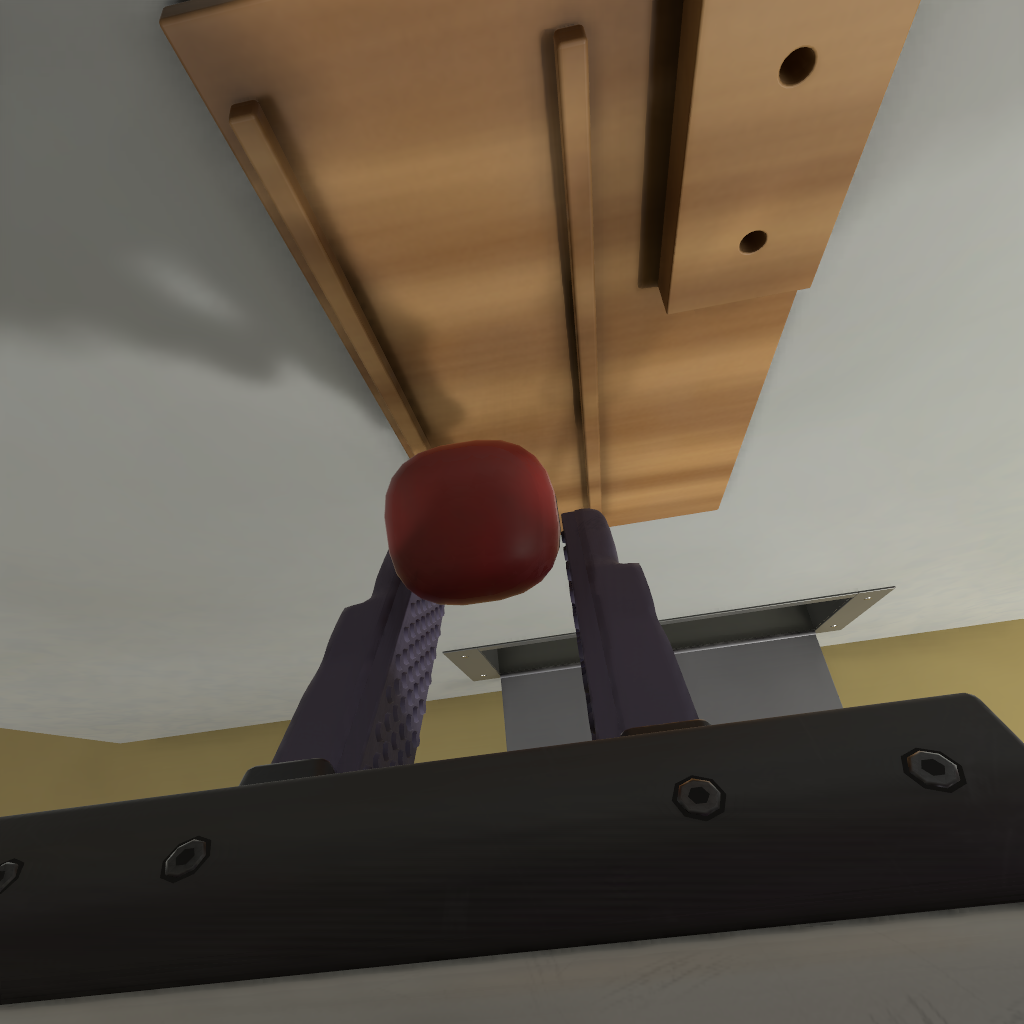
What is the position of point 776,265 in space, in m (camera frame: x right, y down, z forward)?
(0.070, -0.065, 0.157)

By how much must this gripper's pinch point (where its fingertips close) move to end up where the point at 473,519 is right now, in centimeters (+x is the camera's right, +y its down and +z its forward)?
(-0.4, -1.0, -5.2)

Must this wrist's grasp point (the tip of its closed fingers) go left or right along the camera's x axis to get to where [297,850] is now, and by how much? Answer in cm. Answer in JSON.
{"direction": "left", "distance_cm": 1.8}

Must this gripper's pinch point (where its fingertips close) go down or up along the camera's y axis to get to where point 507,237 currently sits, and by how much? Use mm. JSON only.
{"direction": "up", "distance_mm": 83}

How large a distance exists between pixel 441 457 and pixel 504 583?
0.96 inches

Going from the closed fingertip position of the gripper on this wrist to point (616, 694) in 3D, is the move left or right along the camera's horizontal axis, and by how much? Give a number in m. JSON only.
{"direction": "right", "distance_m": 0.018}

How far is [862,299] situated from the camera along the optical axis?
19.7 centimetres

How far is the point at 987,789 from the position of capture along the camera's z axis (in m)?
0.051

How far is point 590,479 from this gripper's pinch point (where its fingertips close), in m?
0.117

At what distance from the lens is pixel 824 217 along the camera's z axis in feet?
0.476

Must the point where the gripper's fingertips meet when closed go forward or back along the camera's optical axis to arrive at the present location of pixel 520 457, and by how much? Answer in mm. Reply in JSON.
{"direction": "back", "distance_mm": 48}

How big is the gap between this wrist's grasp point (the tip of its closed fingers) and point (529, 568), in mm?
50

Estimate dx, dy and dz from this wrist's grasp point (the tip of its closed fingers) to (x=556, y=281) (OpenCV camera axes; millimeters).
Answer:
(15, -77, 17)

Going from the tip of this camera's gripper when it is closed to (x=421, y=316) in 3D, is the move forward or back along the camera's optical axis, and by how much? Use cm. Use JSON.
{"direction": "forward", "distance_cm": 2.3}

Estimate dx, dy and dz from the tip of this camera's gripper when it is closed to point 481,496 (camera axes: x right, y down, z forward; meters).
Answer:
(-0.002, -0.014, -0.052)

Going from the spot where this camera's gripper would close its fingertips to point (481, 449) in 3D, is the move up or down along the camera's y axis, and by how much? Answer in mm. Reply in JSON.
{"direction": "up", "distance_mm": 22}

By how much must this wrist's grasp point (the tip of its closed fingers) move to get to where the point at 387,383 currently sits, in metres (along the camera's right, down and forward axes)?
(-0.037, -0.053, 0.038)

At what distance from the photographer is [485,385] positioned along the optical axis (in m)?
0.206

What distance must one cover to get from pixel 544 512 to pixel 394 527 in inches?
1.05

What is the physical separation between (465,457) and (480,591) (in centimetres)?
2.3
